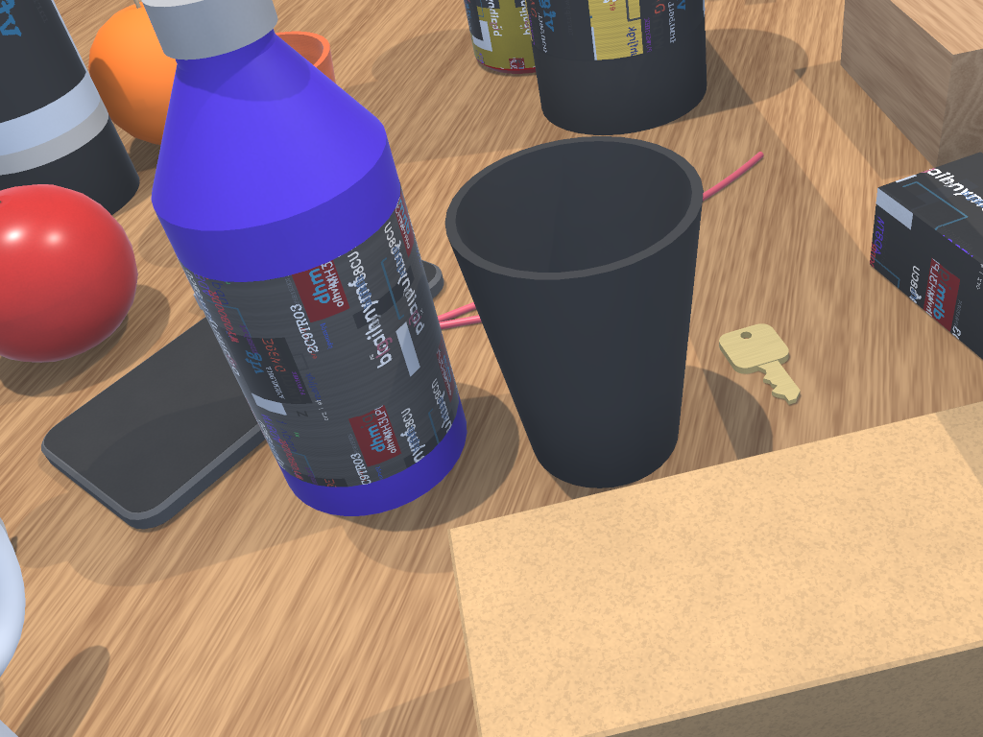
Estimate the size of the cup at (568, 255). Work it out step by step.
Real span ~ 10.6 cm
Endpoints: (547, 469), (581, 137)
Apparent span = sqrt((581 - 547)**2 + (469 - 137)**2) = 334 px
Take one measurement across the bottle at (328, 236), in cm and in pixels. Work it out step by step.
Real span ~ 6.4 cm
Endpoints: (187, 277), (408, 214)
Apparent span = sqrt((408 - 187)**2 + (277 - 214)**2) = 230 px
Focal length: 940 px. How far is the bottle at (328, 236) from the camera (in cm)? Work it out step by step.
Distance = focal length * real span / apparent span = 940 * 6.4 / 230 = 26.2 cm
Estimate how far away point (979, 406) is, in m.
0.219
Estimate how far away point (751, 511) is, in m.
0.208
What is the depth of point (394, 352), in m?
0.277
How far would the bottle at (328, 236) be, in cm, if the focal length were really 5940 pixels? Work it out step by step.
Distance = focal length * real span / apparent span = 5940 * 6.4 / 230 = 165.3 cm
